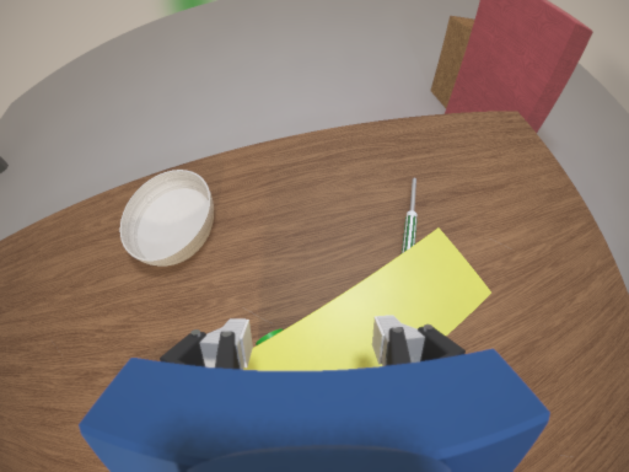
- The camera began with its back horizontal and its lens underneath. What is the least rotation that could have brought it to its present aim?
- 28°
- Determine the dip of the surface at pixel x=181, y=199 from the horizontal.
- 0°
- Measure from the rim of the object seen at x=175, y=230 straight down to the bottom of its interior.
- 3.5cm
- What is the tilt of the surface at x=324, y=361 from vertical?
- 90°
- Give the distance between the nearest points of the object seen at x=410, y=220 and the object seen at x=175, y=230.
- 25.3cm
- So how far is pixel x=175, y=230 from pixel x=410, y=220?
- 33.4cm
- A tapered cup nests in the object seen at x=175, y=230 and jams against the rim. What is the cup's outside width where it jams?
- 14.4cm
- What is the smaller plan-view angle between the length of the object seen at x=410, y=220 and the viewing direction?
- 18°
